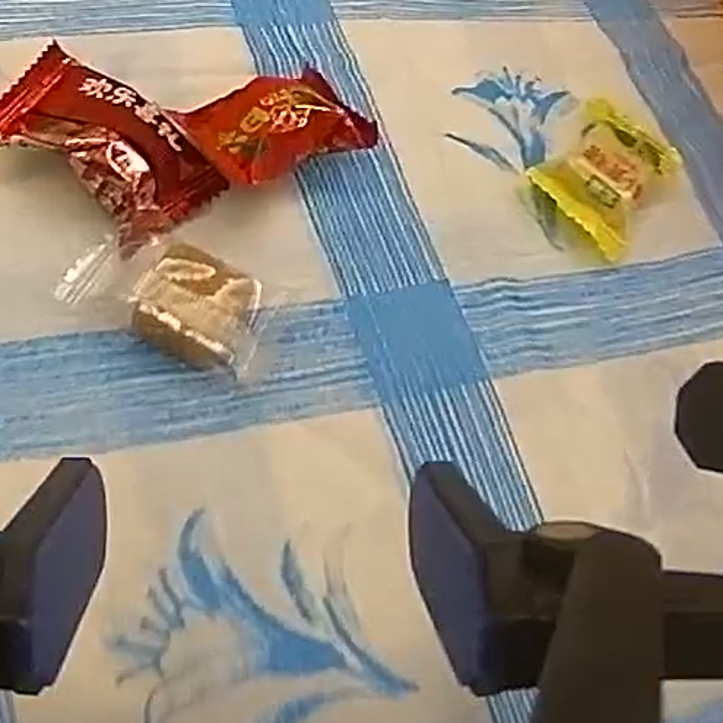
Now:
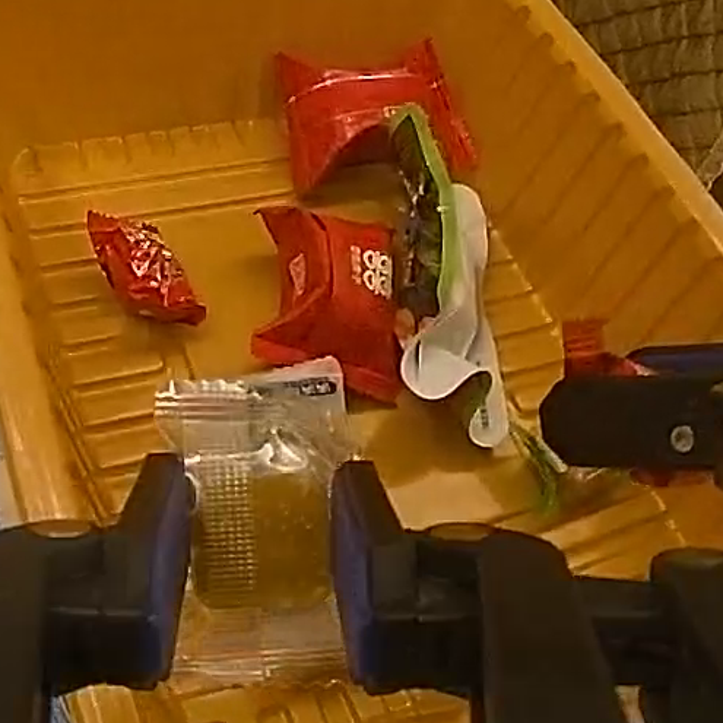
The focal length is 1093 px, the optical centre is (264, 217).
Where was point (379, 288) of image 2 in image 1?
out of view
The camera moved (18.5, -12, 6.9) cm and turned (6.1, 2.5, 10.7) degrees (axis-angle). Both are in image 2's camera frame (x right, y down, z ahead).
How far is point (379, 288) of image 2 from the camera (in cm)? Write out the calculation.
In image 1: out of view, so can't triangulate
Depth by eye ≈ 32.3 cm
